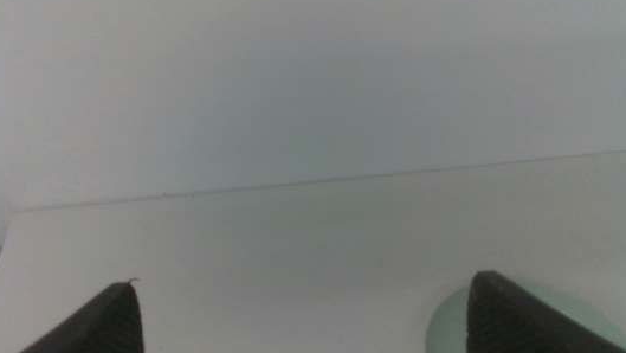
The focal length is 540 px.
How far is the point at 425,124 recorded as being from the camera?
658 mm

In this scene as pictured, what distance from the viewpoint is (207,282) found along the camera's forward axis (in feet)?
1.79

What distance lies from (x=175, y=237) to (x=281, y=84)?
20.7cm

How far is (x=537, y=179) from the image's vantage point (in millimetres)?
704

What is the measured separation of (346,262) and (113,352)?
48.4cm

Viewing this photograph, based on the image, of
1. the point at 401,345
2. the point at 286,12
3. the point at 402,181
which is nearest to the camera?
the point at 401,345

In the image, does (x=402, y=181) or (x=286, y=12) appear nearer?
(x=286, y=12)

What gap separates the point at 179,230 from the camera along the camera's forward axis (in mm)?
606

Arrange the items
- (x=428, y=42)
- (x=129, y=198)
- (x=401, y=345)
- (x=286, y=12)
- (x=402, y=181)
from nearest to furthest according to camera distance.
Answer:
(x=401, y=345), (x=286, y=12), (x=428, y=42), (x=129, y=198), (x=402, y=181)

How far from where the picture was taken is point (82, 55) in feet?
1.69

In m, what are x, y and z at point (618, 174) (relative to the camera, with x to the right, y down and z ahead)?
(0.396, -0.002, 0.720)

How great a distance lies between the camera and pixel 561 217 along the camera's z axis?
0.65 m

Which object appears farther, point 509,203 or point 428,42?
point 509,203

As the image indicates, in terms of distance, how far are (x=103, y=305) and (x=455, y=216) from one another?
576 millimetres

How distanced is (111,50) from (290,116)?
20.1 centimetres

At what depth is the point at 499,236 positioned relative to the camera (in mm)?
616

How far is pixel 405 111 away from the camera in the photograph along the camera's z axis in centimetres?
64.0

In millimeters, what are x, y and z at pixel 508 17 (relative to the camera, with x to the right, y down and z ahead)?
(210, -172, 591)

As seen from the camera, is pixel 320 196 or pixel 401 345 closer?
pixel 401 345

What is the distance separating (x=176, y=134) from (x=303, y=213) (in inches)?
6.78

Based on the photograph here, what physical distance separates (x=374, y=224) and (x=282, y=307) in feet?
0.52

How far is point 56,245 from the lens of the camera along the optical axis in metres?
0.58

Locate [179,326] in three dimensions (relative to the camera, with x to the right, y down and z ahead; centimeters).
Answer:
(-12.7, 14.2, 50.4)
